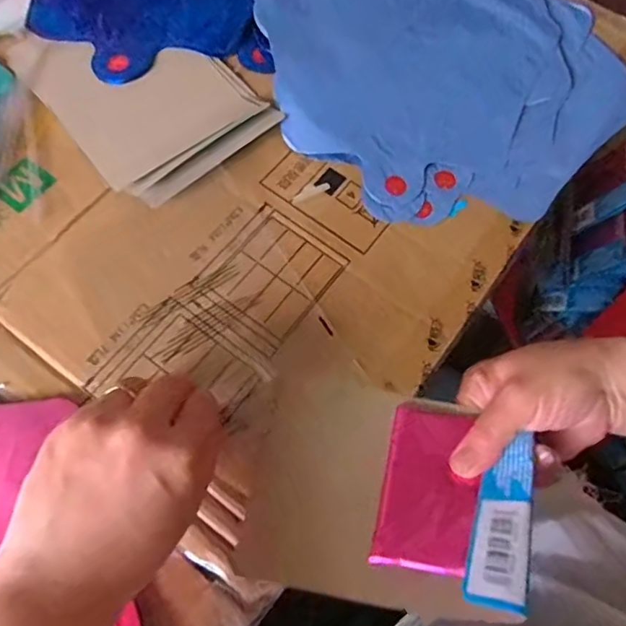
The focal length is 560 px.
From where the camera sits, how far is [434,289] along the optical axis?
361 millimetres

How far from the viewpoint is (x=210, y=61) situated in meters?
0.426

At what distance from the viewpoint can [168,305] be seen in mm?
361

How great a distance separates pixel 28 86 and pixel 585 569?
548mm

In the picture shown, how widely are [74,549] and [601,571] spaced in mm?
368

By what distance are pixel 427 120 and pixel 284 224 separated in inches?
5.26

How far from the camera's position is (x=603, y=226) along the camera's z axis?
58.2 centimetres

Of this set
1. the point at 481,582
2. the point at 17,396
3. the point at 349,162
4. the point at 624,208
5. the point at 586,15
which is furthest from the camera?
the point at 624,208

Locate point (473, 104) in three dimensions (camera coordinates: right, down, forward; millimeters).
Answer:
(121, -158, 407)

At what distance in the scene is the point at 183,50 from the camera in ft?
1.413

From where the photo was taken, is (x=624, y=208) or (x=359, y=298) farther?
(x=624, y=208)

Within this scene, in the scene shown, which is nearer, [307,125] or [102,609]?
[102,609]

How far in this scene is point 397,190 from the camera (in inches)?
14.98

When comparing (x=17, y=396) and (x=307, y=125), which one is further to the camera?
(x=307, y=125)

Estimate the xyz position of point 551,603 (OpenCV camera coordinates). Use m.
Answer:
(0.167, 0.202, 0.379)

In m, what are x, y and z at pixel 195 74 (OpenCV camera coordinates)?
(-0.087, -0.179, 0.425)

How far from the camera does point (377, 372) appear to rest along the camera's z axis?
13.42 inches

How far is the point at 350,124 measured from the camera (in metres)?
0.395

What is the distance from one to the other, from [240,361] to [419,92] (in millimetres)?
239

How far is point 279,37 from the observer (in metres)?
0.418

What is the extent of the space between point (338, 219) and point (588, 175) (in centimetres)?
35.3

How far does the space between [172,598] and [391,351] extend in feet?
0.590

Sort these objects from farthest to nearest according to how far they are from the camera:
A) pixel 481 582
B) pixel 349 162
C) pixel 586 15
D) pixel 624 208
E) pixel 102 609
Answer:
1. pixel 624 208
2. pixel 586 15
3. pixel 349 162
4. pixel 481 582
5. pixel 102 609
